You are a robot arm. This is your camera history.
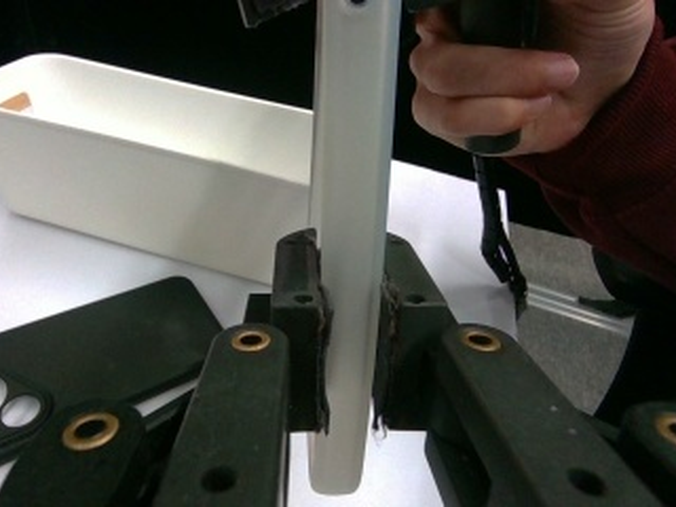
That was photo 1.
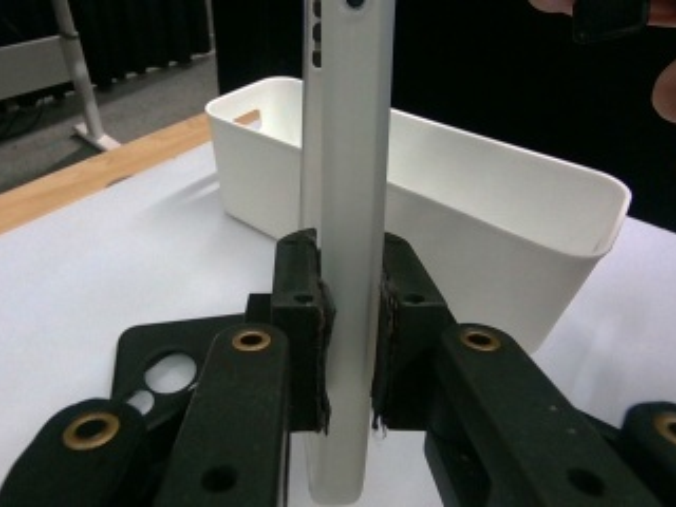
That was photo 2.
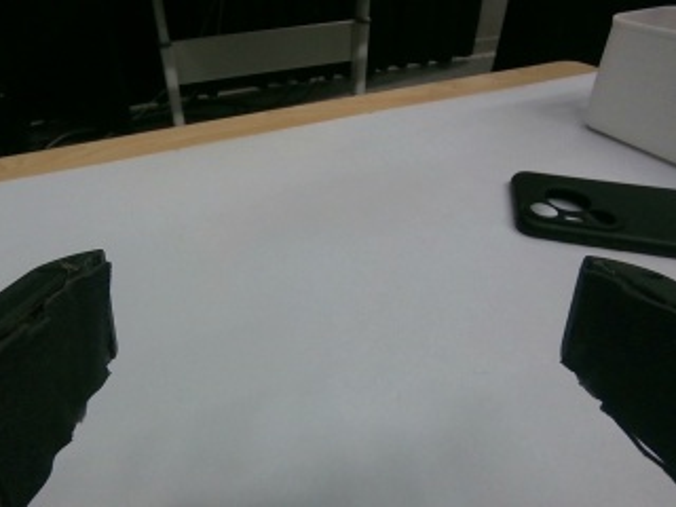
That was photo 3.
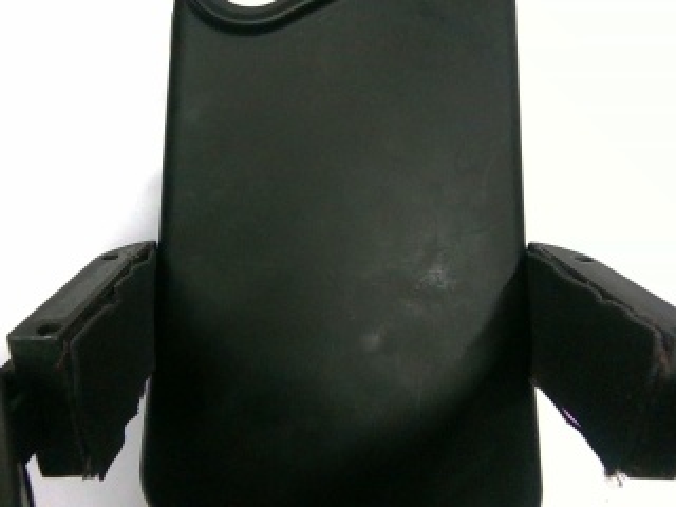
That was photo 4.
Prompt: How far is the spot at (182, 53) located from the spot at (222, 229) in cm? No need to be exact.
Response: The distance is about 4cm.

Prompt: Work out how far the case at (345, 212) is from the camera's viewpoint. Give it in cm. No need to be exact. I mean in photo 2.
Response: Somewhere near 8cm.

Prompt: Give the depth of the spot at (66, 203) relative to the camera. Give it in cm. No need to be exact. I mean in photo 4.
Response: Maybe 15cm.

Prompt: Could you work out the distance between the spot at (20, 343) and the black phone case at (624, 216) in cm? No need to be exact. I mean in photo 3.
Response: Around 35cm.

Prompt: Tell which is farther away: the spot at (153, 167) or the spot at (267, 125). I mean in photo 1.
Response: The spot at (267, 125) lies farther out.

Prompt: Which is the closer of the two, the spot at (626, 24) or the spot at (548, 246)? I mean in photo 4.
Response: The spot at (548, 246) is closer.

